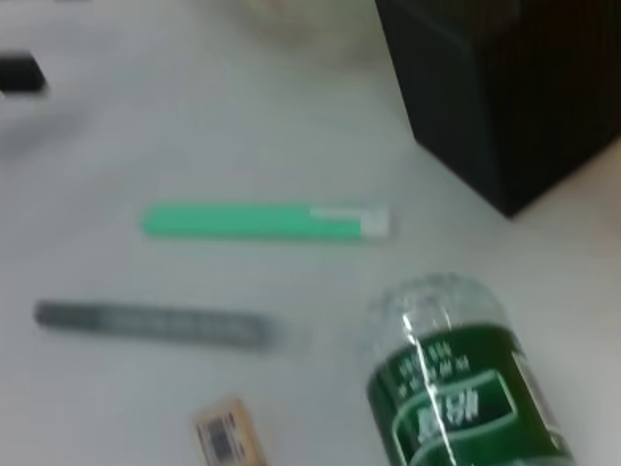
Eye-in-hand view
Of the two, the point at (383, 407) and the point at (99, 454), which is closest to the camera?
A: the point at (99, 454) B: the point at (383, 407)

B

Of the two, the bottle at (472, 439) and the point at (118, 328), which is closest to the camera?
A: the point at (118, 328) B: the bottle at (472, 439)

B

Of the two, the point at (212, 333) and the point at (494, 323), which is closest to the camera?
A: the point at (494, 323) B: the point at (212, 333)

A

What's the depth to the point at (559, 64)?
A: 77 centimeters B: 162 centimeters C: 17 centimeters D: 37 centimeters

D

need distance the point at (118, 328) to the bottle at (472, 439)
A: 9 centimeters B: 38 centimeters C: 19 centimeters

C

